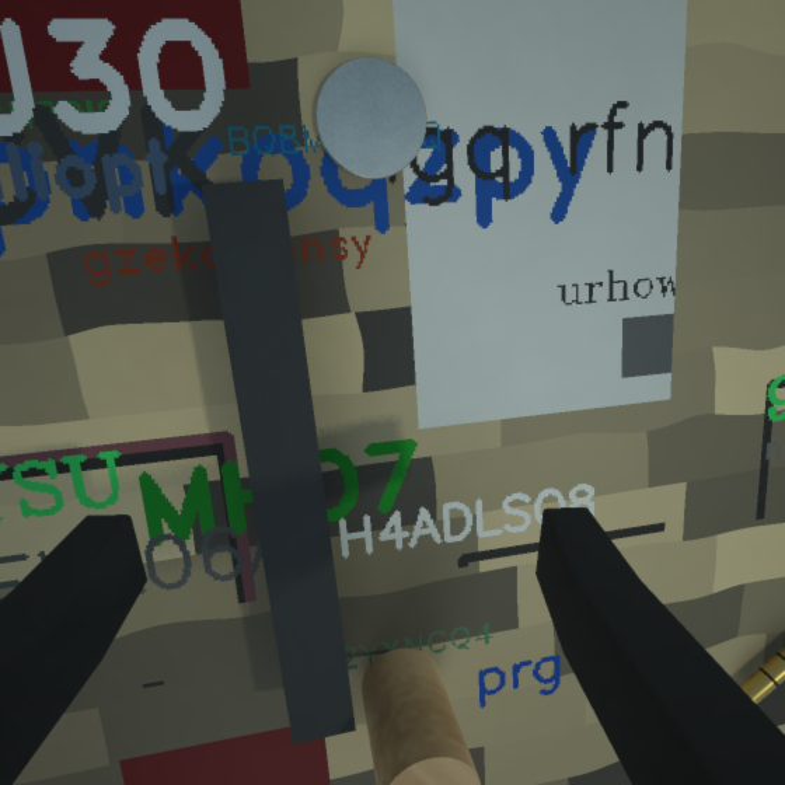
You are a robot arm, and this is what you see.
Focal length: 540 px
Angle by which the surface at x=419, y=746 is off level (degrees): 90
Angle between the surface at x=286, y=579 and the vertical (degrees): 90
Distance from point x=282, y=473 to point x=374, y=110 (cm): 8
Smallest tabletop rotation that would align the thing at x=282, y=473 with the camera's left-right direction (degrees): 84
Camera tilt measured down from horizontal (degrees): 74
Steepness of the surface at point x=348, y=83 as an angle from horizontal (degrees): 0
